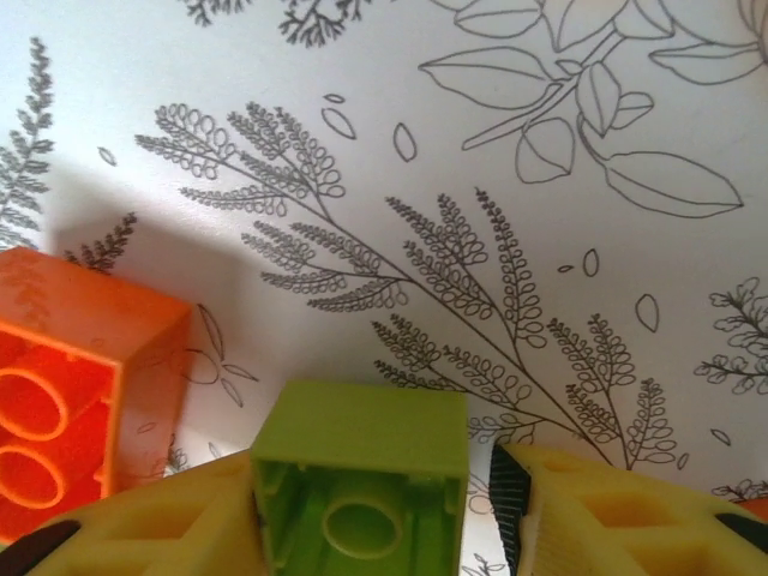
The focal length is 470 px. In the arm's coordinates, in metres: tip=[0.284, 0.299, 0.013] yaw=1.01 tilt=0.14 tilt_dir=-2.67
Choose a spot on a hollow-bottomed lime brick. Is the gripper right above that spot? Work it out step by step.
Hollow-bottomed lime brick: at (360, 438)
Where the gripper would land: (393, 466)
Offset right in the image ≈ -0.003 m
Offset up in the image ≈ 0.018 m
Image right, in the arm's axes = (cos(yaw), sin(yaw)) = (cos(1.01), sin(1.01)) = (0.532, 0.847)
Image up, in the arm's axes = (-sin(yaw), cos(yaw)) = (-0.847, 0.532)
Move = offset right × image right + offset up × image up = -0.003 × (0.532, 0.847) + 0.018 × (-0.847, 0.532) = (-0.017, 0.007) m
Target = tip + move = (0.284, 0.299) + (-0.017, 0.007) = (0.267, 0.306) m
Distance to move = √((-0.017)² + 0.007²) = 0.018 m
Lined up (within 0.02 m)? 0.018 < 0.02, so yes
